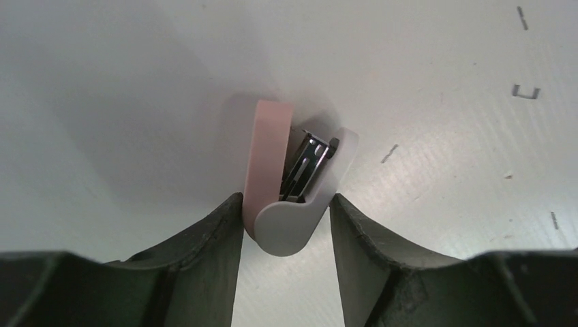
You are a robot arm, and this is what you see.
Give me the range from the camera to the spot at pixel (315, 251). ~16.3 cm.
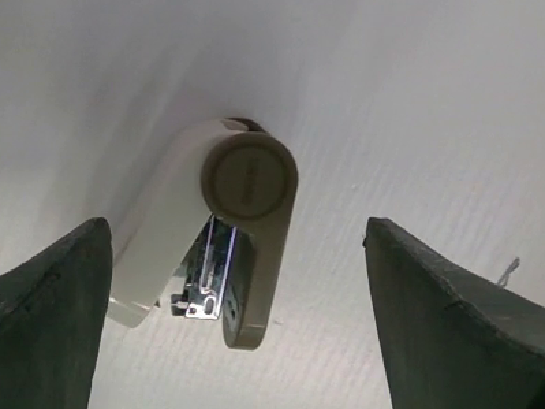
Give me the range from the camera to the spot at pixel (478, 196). ~20.3 cm.
